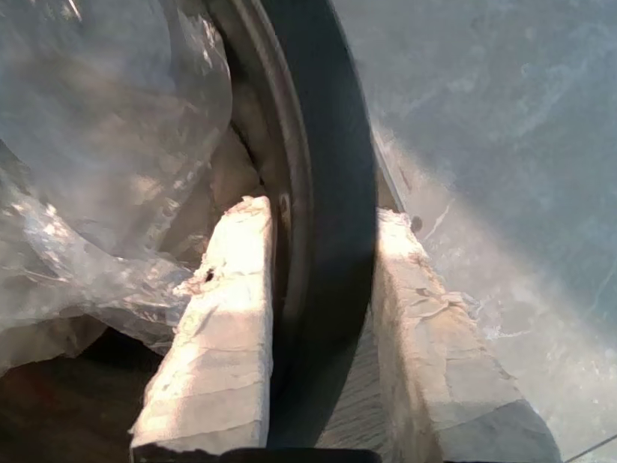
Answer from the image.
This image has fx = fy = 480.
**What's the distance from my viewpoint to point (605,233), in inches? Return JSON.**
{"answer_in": 19.5}

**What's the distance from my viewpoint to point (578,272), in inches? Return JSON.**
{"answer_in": 19.3}

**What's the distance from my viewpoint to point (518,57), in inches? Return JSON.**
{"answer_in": 18.7}

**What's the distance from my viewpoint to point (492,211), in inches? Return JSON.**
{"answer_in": 18.6}

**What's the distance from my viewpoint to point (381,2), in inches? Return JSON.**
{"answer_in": 17.7}

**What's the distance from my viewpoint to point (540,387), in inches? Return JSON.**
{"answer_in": 19.1}

